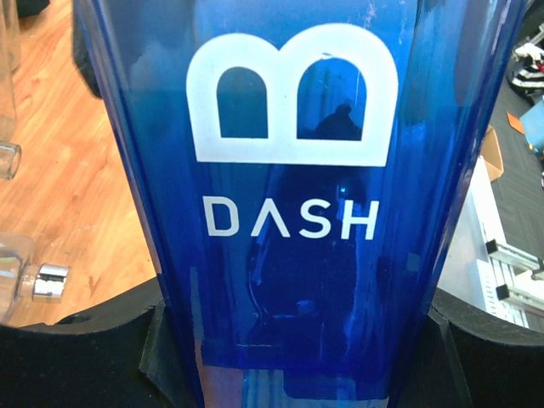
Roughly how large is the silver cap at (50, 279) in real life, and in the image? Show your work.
Actual span ≈ 3.1 cm
Edges: (47, 301), (53, 265)
Span in the image = sqrt((53 - 47)^2 + (301 - 265)^2) = 36 px
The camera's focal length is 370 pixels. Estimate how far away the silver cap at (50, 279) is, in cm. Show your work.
Distance = focal length * actual span / span in the image = 370 * 3.1 / 36 = 31.9 cm
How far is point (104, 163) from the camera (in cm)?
47.9
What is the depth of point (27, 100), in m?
0.47
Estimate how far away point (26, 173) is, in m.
0.42
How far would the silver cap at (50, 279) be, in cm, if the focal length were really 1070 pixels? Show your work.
Distance = focal length * actual span / span in the image = 1070 * 3.1 / 36 = 92.1 cm
